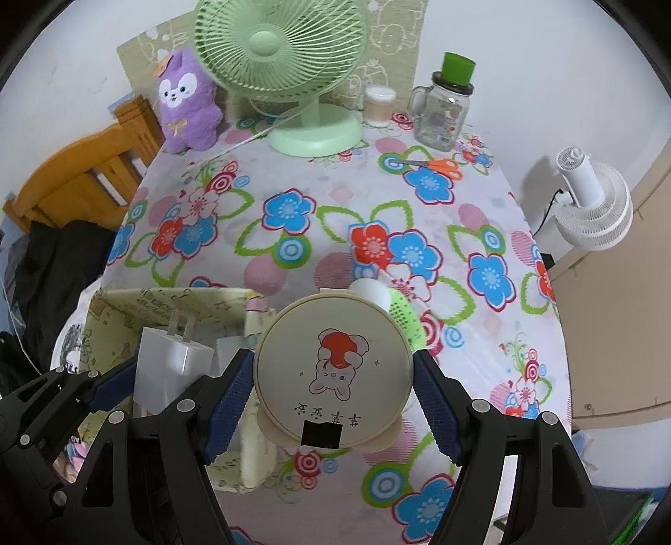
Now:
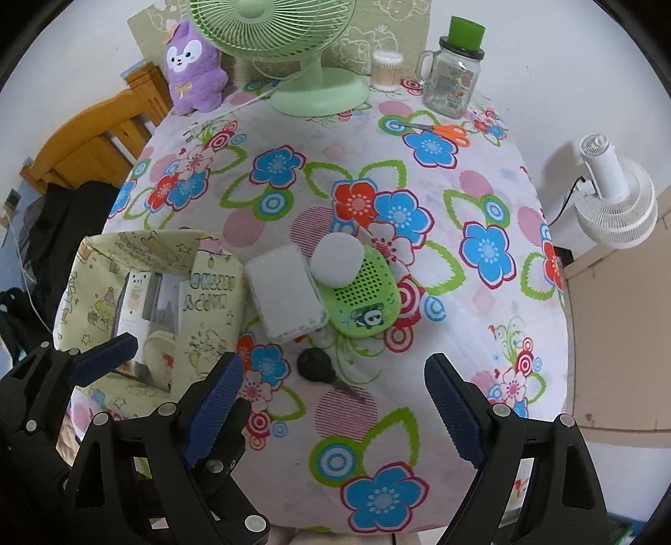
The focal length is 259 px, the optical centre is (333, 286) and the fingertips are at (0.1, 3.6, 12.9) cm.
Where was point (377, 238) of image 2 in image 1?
[396, 279]
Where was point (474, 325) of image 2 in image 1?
[487, 346]
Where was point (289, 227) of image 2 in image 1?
[311, 273]
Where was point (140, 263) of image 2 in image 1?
[162, 319]
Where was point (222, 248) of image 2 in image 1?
[266, 305]
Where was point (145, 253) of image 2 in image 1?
[172, 309]
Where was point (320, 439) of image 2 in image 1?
[369, 468]
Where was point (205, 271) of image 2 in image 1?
[258, 330]
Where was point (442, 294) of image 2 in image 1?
[458, 323]
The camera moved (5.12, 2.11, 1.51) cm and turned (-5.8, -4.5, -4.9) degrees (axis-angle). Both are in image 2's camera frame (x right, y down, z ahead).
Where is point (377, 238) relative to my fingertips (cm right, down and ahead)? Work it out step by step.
Same point in image 1: (396, 279)
Lens distortion: small
With the camera's turn undone = (396, 279) rotated by (5.8, 4.5, 4.9) degrees = (420, 259)
Disparity in x = 420 - 377 = 43 px
Pixels from centre = 420 - 333 = 87 px
Depth = (focal length * move right - pixels from centre * move ahead) / disparity = (259 * 5.12 - 87 * 1.51) / 43 = (1326.08 - 131.37) / 43 = 1194.71 / 43 = 27.8 cm
Right of the camera: about 4.9 cm
Down from the camera: about -5.4 cm
Offset = (right, down, depth) - fingertips = (4.9, -5.4, 27.8) - (0.1, 3.6, 12.9) = (4.8, -9.0, 14.9) cm
Between the fingers? no
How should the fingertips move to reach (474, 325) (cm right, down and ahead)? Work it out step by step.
Same point in image 1: (487, 346)
Lens distortion: too large to triangulate
Depth: about 23.9 cm
Right of the camera: about 14.7 cm
Down from the camera: about 4.0 cm
Offset = (right, down, depth) - fingertips = (14.7, 4.0, 23.9) - (0.1, 3.6, 12.9) = (14.6, 0.4, 11.0) cm
Between the fingers? no
